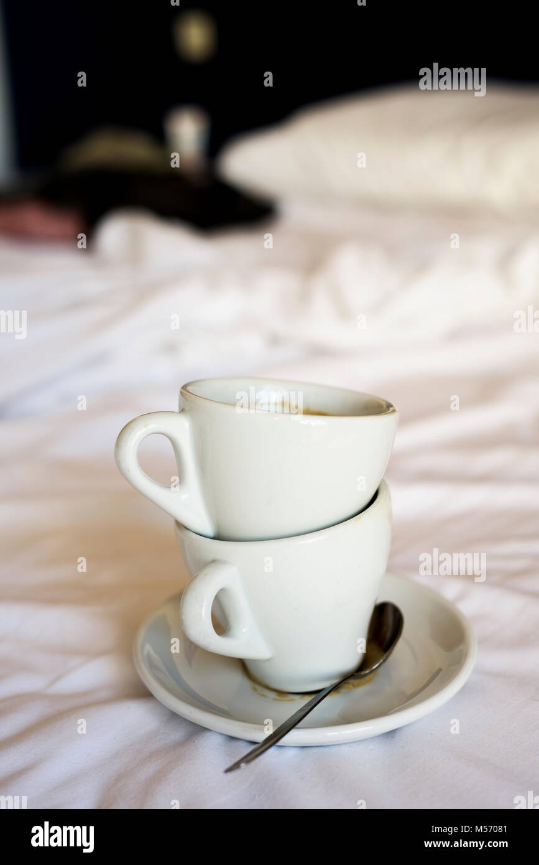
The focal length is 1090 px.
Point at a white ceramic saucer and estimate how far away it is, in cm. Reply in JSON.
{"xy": [341, 711], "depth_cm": 44.1}
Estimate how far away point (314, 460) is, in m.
0.435
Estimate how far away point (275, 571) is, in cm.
43.4
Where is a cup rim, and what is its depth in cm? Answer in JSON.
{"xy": [255, 381], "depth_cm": 48.7}
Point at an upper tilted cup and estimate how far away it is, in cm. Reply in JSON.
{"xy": [266, 455], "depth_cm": 43.5}
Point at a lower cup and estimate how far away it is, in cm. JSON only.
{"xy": [290, 597], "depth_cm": 43.9}
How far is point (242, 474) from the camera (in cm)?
44.1
